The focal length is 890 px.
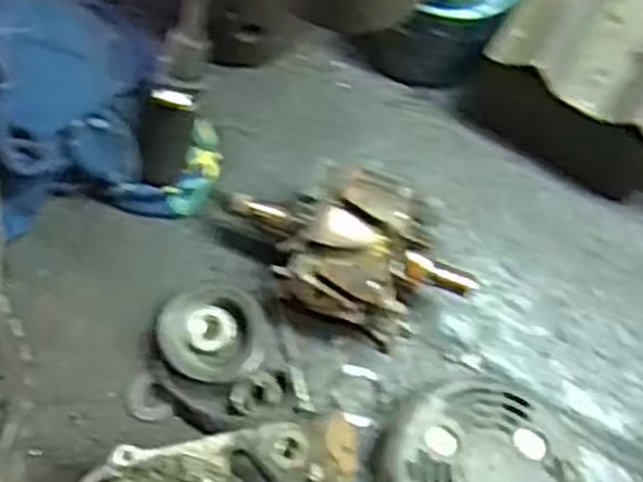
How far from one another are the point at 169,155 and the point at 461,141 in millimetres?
194

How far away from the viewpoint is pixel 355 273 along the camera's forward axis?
47.2cm

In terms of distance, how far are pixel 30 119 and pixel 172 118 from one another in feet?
0.26

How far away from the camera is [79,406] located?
52.0 centimetres

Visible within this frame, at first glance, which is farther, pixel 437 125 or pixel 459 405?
pixel 437 125

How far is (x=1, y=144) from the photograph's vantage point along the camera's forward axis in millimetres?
488

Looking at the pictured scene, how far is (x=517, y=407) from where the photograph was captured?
49.9 centimetres

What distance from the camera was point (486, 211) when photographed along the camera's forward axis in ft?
1.90

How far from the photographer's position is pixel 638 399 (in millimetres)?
530

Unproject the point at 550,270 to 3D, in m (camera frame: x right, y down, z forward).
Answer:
(0.142, 0.018, 0.561)

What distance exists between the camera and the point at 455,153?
0.59m

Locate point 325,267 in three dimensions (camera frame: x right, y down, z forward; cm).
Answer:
(0.2, 1.4, 46.8)

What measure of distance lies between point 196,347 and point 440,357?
0.474 ft

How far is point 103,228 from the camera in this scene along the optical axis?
56.0 centimetres

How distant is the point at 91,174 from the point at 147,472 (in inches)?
7.33

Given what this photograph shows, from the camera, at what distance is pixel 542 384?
0.53m

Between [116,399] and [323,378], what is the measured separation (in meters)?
0.12

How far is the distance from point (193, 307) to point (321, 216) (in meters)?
0.11

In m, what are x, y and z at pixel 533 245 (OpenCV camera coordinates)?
(0.134, 0.003, 0.567)
